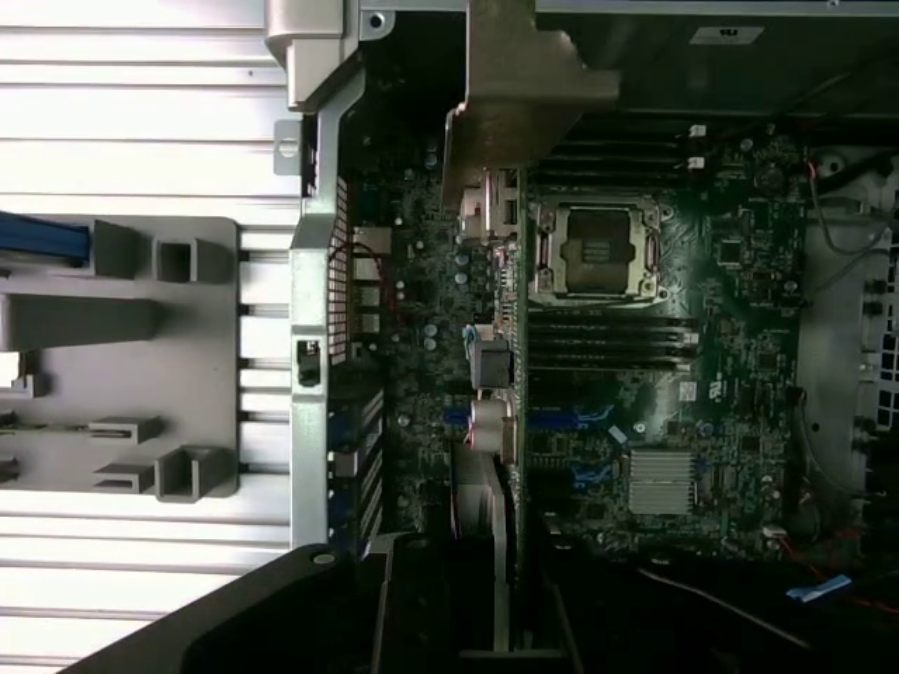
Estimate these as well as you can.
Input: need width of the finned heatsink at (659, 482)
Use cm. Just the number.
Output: 4.3
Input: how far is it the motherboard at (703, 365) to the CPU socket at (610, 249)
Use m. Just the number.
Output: 0.104
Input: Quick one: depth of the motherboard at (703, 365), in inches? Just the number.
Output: 15.0
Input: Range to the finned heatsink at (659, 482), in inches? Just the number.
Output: 15.1
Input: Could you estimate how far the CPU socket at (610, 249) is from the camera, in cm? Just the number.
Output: 37.5
